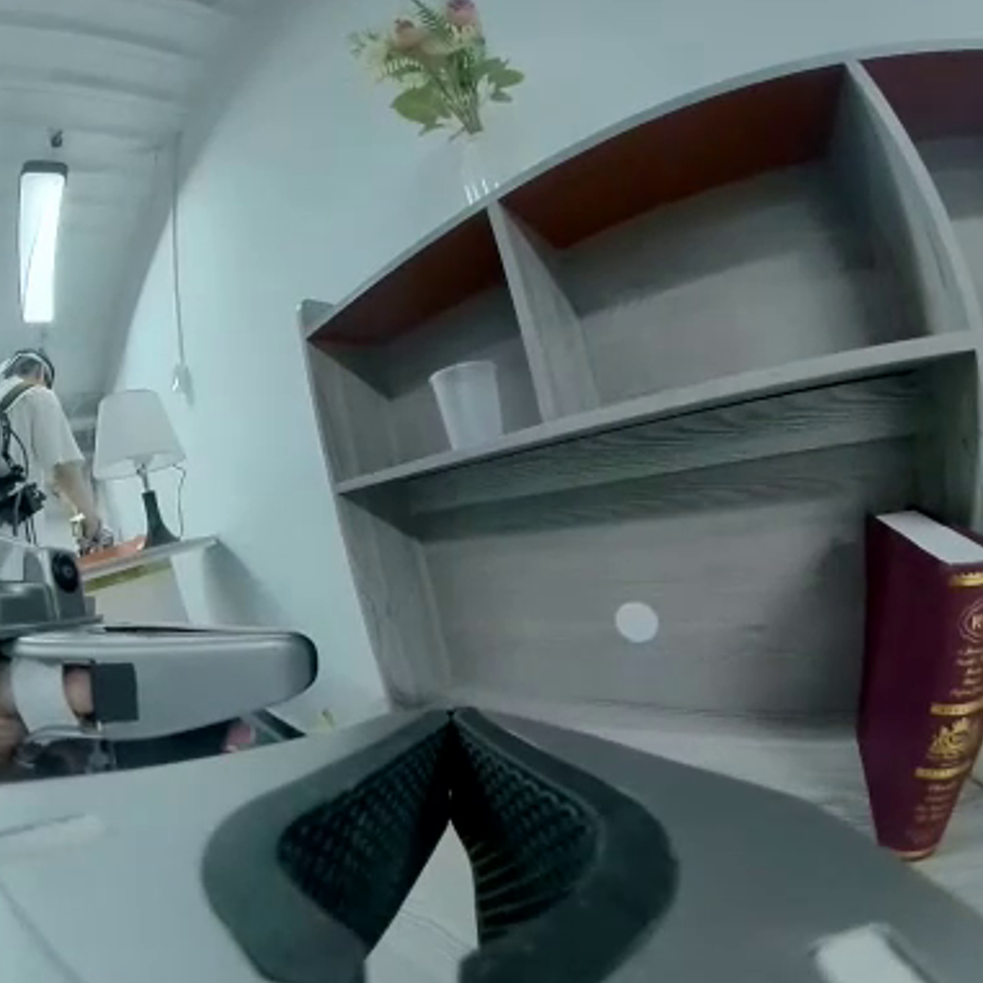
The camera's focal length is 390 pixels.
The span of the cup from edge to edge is 6 cm.
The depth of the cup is 36 cm.
